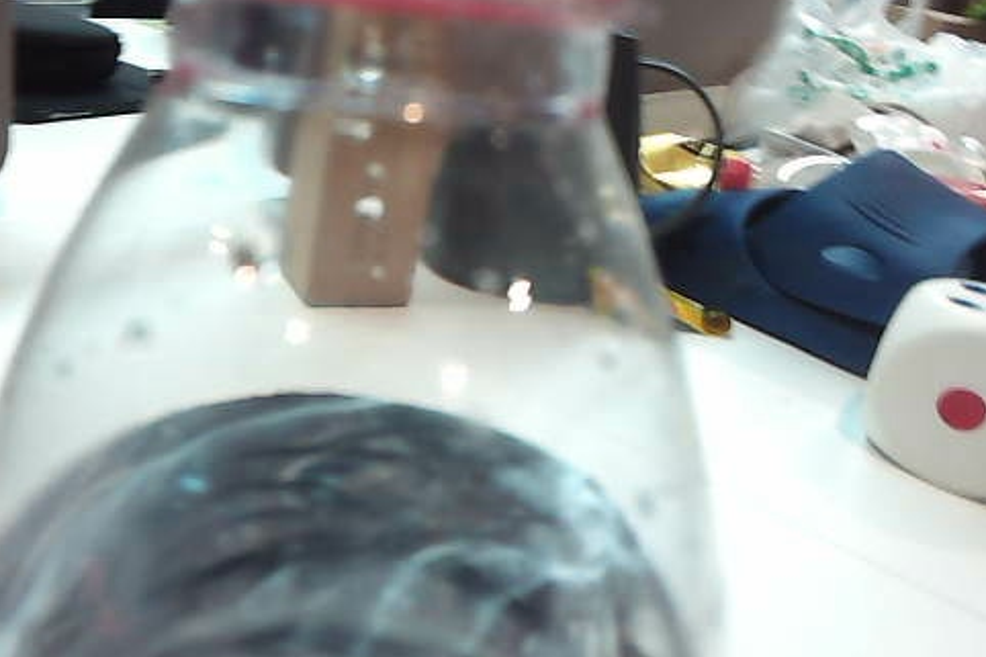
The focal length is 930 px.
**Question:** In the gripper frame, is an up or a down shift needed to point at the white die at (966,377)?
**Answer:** Down.

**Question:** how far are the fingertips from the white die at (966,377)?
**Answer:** 0.404 m.

